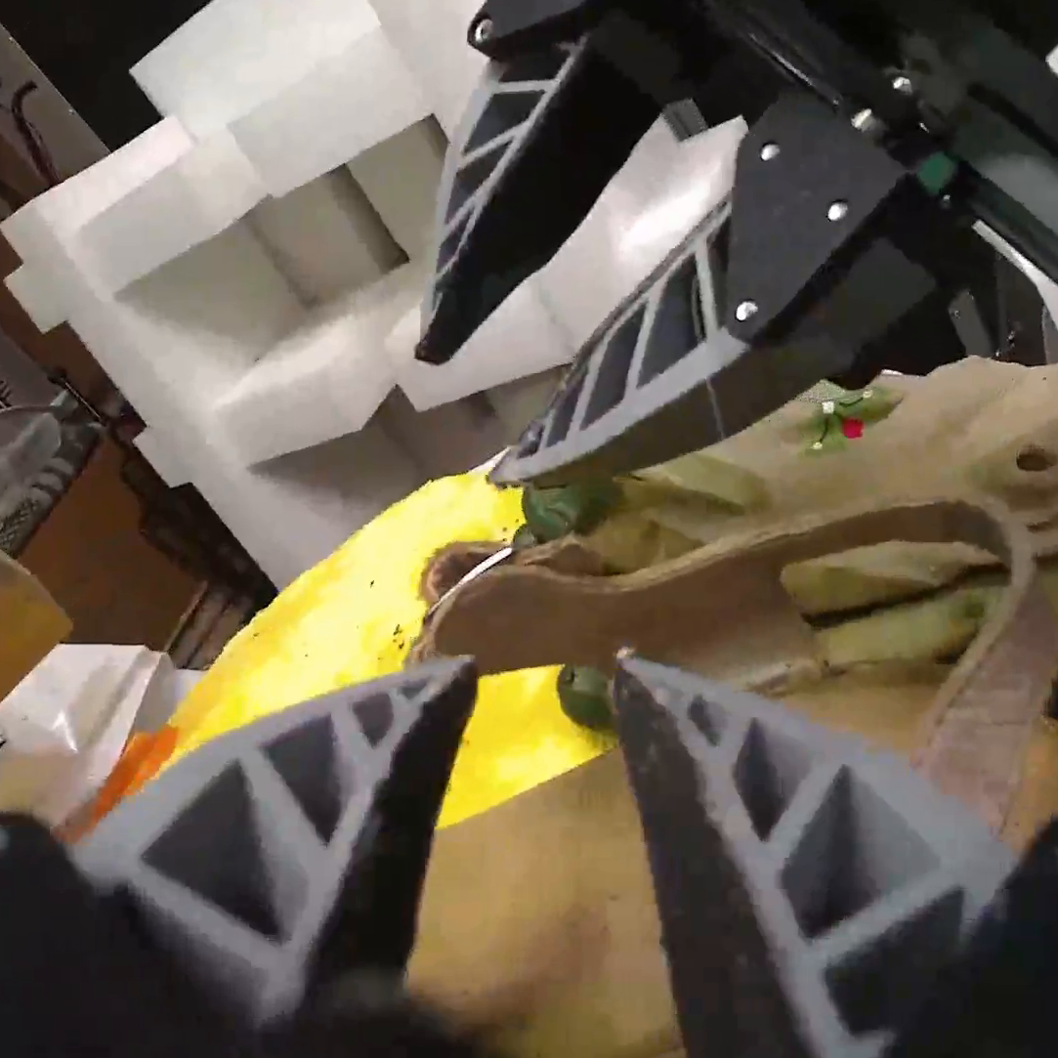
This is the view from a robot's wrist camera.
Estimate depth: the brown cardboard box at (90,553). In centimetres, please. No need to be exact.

The brown cardboard box at (90,553) has a depth from the camera of 177 centimeters.

